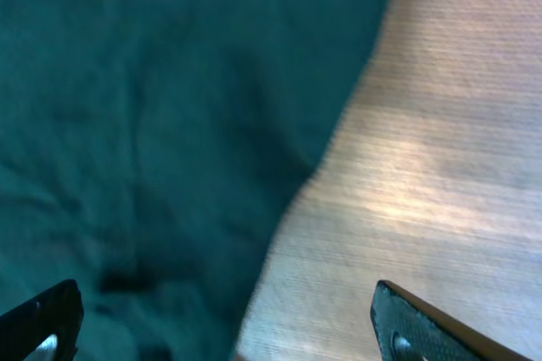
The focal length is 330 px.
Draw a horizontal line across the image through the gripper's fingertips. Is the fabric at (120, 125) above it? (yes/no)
yes
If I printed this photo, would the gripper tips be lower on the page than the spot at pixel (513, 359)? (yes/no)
no
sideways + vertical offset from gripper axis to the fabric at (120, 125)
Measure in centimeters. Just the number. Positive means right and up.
(-5.0, 2.9)
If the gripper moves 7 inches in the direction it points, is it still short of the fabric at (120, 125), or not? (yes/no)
no
